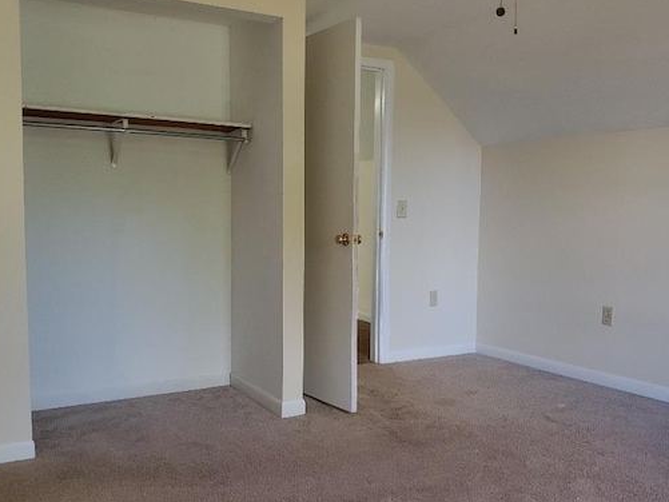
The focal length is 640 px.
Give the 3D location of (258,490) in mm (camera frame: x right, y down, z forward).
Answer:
(-272, 858, 2262)

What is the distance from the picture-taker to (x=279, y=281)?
311 cm

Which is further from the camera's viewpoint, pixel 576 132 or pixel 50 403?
pixel 576 132

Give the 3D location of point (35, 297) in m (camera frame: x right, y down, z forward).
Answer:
(-1.48, 0.23, 3.14)

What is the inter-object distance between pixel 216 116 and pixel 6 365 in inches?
67.9

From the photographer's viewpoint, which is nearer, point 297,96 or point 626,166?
point 297,96

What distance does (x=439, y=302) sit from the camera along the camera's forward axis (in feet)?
14.9

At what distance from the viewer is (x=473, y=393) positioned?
357 centimetres

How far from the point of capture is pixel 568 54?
3.43 metres

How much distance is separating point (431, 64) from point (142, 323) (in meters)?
2.43

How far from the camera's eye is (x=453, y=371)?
407cm

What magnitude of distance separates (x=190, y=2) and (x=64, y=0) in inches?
28.6

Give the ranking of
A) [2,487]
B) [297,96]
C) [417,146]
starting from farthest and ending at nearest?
[417,146], [297,96], [2,487]

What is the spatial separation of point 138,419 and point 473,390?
6.00 feet

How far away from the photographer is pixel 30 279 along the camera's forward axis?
10.3 ft

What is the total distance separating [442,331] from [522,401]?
117cm

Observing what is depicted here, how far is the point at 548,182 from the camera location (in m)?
4.14

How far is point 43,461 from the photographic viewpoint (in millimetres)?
2512

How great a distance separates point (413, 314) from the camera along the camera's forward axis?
4417 millimetres

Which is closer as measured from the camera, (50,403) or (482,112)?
(50,403)

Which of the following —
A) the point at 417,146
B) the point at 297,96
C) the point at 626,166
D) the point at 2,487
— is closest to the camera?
the point at 2,487

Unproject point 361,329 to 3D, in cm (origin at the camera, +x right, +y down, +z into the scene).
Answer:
(23, 66, 539)

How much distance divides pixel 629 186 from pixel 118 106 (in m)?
2.83
